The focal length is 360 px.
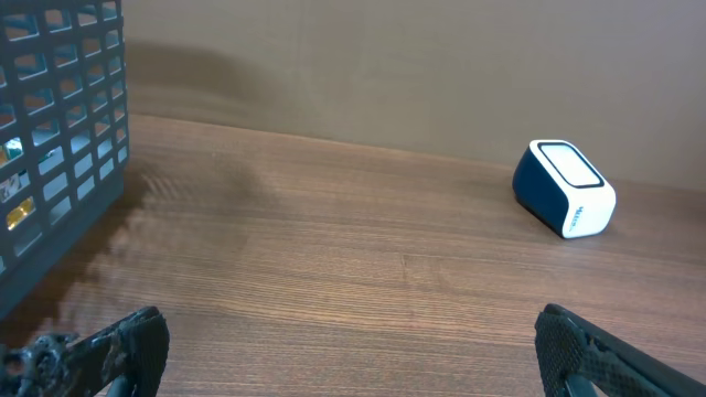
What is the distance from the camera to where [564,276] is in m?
0.397

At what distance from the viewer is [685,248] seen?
19.21 inches

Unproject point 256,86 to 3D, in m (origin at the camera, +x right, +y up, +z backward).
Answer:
(-0.157, 0.183, -0.577)

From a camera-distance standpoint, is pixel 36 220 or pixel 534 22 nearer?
pixel 36 220

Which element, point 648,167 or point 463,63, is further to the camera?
point 648,167

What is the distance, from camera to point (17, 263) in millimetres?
249

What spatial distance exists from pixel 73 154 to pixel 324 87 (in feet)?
1.215

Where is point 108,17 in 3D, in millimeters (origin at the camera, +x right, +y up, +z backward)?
(-214, 160, -309)

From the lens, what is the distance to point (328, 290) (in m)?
0.329

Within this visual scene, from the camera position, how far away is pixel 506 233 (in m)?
0.454

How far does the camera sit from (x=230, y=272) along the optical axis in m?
0.330

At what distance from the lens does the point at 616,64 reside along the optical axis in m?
0.552

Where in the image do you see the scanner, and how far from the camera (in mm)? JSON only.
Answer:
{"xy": [563, 188], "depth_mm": 447}

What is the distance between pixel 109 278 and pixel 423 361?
0.271 meters

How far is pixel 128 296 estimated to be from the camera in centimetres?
29.1

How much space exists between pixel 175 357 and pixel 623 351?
271 millimetres

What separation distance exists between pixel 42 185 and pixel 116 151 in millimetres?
115

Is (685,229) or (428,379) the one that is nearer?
(428,379)
